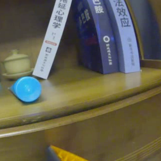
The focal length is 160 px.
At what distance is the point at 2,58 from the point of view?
43.3cm

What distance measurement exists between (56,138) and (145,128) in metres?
0.123

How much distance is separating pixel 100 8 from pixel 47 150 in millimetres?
282

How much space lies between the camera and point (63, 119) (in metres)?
0.149

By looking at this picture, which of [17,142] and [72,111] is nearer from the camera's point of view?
[17,142]

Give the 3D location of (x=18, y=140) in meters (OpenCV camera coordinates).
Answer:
(-0.050, 0.061, 0.125)

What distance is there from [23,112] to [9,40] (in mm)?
366

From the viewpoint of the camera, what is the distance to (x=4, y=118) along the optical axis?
138 mm

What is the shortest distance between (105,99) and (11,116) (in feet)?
0.335

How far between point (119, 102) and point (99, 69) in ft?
0.525

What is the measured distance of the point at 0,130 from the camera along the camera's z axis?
0.129 meters

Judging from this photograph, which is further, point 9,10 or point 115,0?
point 9,10

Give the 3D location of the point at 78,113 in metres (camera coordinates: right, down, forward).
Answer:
(0.000, 0.037, 0.162)

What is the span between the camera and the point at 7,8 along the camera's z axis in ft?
1.382

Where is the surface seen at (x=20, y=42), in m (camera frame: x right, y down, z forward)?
(-0.171, -0.132, 0.451)

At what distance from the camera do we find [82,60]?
0.488 metres

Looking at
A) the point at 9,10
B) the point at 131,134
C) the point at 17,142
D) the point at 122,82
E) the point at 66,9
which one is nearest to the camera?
the point at 17,142

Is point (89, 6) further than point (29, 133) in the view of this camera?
Yes

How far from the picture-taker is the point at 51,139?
0.138 m

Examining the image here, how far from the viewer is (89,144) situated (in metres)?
0.156

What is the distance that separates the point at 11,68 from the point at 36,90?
216 mm

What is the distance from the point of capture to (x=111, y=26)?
0.966 feet

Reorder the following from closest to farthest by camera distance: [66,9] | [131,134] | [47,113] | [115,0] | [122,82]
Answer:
[47,113] < [131,134] < [122,82] < [115,0] < [66,9]
